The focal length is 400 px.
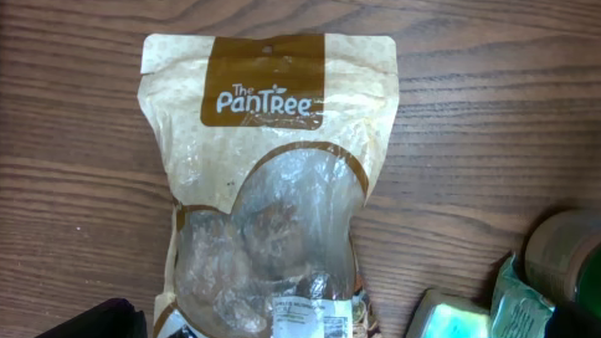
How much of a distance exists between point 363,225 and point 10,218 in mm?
234

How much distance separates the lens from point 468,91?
0.831 ft

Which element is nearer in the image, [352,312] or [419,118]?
[352,312]

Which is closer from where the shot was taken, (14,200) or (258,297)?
(258,297)

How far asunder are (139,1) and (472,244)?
26.6 centimetres

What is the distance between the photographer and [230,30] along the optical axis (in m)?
0.260

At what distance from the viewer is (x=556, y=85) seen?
0.817 feet

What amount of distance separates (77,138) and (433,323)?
0.843ft

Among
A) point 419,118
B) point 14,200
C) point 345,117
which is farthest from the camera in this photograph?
point 14,200

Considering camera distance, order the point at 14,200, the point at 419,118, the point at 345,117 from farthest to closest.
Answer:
the point at 14,200, the point at 419,118, the point at 345,117

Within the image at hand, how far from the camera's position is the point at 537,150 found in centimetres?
25.4

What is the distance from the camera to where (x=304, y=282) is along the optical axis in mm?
238

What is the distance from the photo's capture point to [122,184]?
274 mm

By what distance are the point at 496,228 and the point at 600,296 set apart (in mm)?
83

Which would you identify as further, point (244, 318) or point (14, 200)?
point (14, 200)

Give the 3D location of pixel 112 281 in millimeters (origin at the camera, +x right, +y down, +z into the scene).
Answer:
(-127, 76, 281)

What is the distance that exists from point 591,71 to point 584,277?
0.137 meters

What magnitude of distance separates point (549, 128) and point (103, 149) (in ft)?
0.957

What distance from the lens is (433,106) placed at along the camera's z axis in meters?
0.256

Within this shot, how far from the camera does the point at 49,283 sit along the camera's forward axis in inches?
11.18

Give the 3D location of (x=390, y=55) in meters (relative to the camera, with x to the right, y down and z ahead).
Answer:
(0.056, -0.070, 0.248)

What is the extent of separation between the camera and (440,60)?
253 millimetres

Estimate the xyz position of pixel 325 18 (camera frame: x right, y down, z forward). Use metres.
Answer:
(0.016, -0.095, 0.256)
